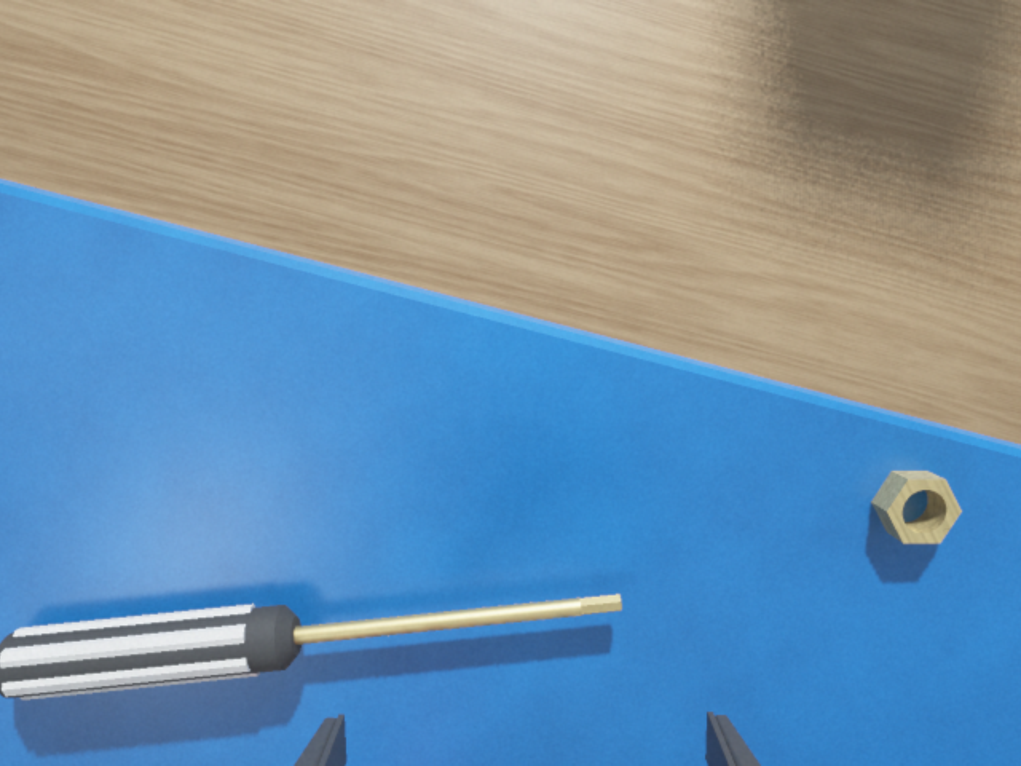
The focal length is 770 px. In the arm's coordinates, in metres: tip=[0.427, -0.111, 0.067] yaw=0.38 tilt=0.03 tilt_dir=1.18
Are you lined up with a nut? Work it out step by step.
Nut: pixel (932, 514)
Going straight down, the gripper lands at: (520, 634)
Error right in the picture: about 0.103 m
Error up in the picture: about 0.031 m
Picture right, in the arm's axes = (cos(yaw), sin(yaw)) = (cos(0.38), sin(0.38)) = (0.929, 0.371)
Picture up, in the arm's axes = (-sin(yaw), cos(yaw)) = (-0.371, 0.929)
Move = error right * picture right + error up * picture up = 0.103 * (0.929, 0.371) + 0.031 * (-0.371, 0.929) = (0.084, 0.067) m
New position = tip + move = (0.427, -0.111) + (0.084, 0.067) = (0.511, -0.044) m
Distance to move = sqrt(0.084^2 + 0.067^2) = 0.107 m
Lined up (within 0.02 m)? 0.107 >= 0.02, so no
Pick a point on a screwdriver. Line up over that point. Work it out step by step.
Screwdriver: pixel (212, 643)
Going straight down, the gripper lands at: (520, 634)
Error right in the picture: about -0.072 m
Error up in the picture: about 0.007 m
Picture right, in the arm's axes = (cos(yaw), sin(yaw)) = (cos(0.38), sin(0.38)) = (0.929, 0.371)
Picture up, in the arm's axes = (-sin(yaw), cos(yaw)) = (-0.371, 0.929)
Move = error right * picture right + error up * picture up = -0.072 * (0.929, 0.371) + 0.007 * (-0.371, 0.929) = (-0.069, -0.020) m
New position = tip + move = (0.427, -0.111) + (-0.069, -0.020) = (0.358, -0.131) m
Distance to move = sqrt((-0.069)^2 + (-0.020)^2) = 0.072 m
Lined up before the move (within 0.02 m)? 0.072 >= 0.02, so no
